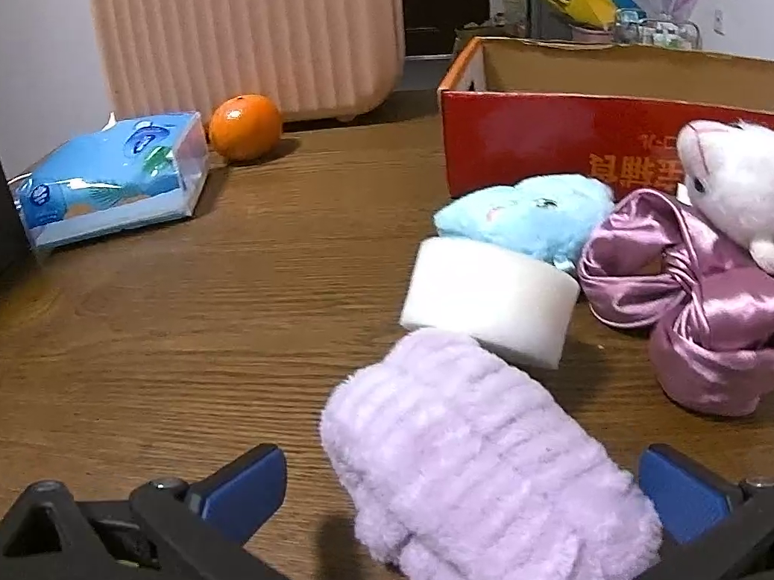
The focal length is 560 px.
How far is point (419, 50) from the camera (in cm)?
443.2
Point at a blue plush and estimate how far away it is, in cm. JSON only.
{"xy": [543, 218], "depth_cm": 24.8}
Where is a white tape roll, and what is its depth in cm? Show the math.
Location: (514, 303)
Edges: (412, 275), (568, 324)
Apparent span = √((568 - 412)² + (324 - 275)²) = 164 px
Real span ≈ 5.5 cm
Depth = focal length · real span / apparent span = 560 · 5.5 / 164 = 18.8 cm
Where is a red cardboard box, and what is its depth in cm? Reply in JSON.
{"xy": [523, 107], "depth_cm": 30.6}
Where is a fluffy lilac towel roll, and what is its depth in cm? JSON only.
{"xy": [477, 488], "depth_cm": 12.7}
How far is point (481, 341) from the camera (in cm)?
17.6
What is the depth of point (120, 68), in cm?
43.7
